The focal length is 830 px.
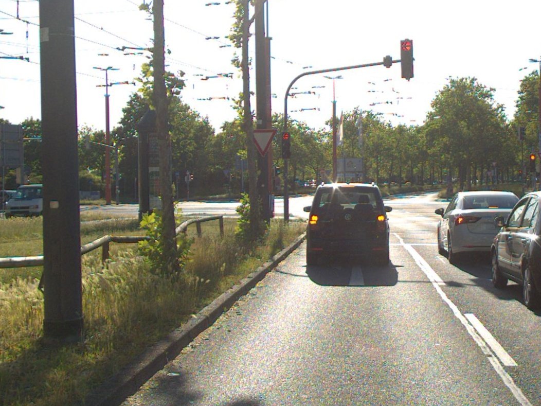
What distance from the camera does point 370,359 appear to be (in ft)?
25.0

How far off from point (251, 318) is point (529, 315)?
134 inches

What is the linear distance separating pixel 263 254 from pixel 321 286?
427 cm

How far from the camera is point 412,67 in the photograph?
25.1m

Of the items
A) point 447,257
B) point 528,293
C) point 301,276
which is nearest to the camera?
point 528,293

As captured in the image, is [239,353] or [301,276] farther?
[301,276]

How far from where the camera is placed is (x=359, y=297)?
11.8m

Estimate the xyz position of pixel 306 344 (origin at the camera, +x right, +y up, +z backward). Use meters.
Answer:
(0.36, -1.34, -8.30)

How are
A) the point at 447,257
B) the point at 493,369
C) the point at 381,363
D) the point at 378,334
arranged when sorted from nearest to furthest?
the point at 493,369, the point at 381,363, the point at 378,334, the point at 447,257

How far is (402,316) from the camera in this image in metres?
10.0

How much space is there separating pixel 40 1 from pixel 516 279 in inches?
307

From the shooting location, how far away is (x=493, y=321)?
9524 mm

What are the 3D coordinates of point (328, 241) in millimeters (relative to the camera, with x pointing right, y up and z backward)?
(1182, -728, -16745)

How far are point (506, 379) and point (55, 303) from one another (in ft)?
13.1

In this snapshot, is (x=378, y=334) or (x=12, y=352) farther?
(x=378, y=334)

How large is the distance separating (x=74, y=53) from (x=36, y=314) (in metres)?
2.69

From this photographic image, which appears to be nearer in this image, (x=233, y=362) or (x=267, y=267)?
(x=233, y=362)

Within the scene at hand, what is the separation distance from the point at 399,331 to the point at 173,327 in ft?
7.87

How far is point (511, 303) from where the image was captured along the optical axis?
436 inches

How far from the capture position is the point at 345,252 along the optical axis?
54.7ft

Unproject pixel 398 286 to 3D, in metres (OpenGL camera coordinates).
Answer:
(2.04, -1.27, -13.13)

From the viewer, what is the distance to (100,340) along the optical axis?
25.0ft

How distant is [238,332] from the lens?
29.8 feet
